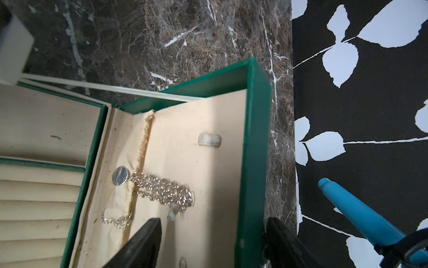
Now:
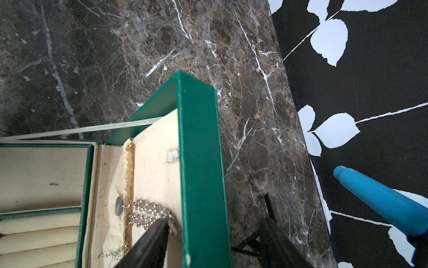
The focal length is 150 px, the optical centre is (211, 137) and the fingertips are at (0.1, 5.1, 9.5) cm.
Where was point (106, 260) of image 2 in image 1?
[106, 226]
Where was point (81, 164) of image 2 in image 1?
[89, 124]
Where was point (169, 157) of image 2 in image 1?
[206, 140]
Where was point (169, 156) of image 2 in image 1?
[206, 140]
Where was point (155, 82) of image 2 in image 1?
[172, 55]
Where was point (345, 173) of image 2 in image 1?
[330, 185]
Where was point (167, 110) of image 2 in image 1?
[209, 93]
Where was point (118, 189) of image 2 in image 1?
[129, 159]
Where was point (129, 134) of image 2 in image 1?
[150, 104]
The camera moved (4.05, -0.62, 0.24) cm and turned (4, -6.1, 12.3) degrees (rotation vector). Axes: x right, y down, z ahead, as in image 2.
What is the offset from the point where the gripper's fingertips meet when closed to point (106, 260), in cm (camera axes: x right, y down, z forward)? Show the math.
In image 1: (106, 226)
Lens distortion: small
Without the rotation = (106, 226) rotated by (-4, 6.1, -12.3) degrees = (145, 254)
Disparity in x = 145 − 106 = 39 px
Pixels from centre = 145 − 211 = -66 px
Depth = (focal length × move right − pixels from centre × move ahead) / disparity = (150 × 4.05 − (-66) × 0.24) / 39 = (607.5 − (-15.84)) / 39 = 623.34 / 39 = 16.0 cm
Right of the camera ≈ -11.3 cm
Down from the camera ≈ 12.2 cm
From the fingertips = (right, down, depth) − fingertips = (-11.3, 12.2, 16.0) − (0.1, 5.1, 9.5) = (-11.4, 7.1, 6.5) cm
Would the fingertips close on that exact spot? no
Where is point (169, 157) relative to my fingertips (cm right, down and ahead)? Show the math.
In image 1: (206, 140)
Lens distortion: small
Without the rotation = (206, 140) rotated by (-4, 6.1, -12.3) degrees = (224, 150)
Disparity in x = 224 − 169 = 55 px
Pixels from centre = 224 − 211 = 13 px
Depth = (focal length × move right − pixels from centre × move ahead) / disparity = (150 × 4.05 − 13 × 0.24) / 55 = (607.5 − 3.12) / 55 = 604.38 / 55 = 11.0 cm
Right of the camera ≈ -3.1 cm
Down from the camera ≈ 1.3 cm
From the fingertips = (right, down, depth) − fingertips = (-3.1, 1.3, 11.0) − (0.1, 5.1, 9.5) = (-3.2, -3.8, 1.5) cm
Would the fingertips close on that exact spot? no
